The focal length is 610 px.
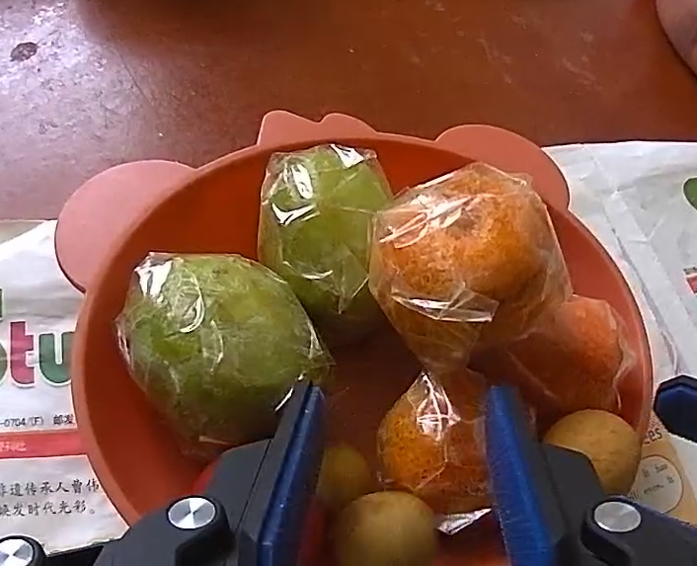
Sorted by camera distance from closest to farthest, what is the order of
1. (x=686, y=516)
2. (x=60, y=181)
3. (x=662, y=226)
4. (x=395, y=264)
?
1. (x=395, y=264)
2. (x=686, y=516)
3. (x=60, y=181)
4. (x=662, y=226)

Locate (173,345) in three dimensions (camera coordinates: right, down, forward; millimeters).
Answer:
(-37, 13, 125)

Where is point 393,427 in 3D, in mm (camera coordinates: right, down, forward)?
(10, 33, 139)

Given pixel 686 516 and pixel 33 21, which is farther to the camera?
pixel 33 21

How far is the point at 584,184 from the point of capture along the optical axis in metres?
0.226

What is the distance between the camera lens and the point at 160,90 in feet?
0.706

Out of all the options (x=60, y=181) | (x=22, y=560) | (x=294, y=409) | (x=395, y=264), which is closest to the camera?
(x=22, y=560)

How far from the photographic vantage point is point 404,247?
12.6 centimetres

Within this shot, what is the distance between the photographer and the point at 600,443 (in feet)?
0.412

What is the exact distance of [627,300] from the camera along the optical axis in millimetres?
169

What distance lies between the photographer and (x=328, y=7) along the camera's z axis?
10.25 inches

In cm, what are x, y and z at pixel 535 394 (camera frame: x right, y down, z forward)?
(4.5, 2.8, 14.2)

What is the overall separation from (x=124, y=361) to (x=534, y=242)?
9.6cm

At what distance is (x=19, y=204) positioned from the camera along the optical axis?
0.584 ft

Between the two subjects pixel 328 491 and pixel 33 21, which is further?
pixel 33 21

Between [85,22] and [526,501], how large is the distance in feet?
0.813

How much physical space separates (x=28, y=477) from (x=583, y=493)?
129mm

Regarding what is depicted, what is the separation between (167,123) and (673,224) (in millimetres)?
203

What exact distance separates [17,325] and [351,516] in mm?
105

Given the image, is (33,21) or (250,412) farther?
(33,21)

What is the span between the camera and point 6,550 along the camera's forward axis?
6.9 centimetres

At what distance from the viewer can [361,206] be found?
15.0 cm

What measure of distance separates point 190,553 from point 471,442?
0.246 ft
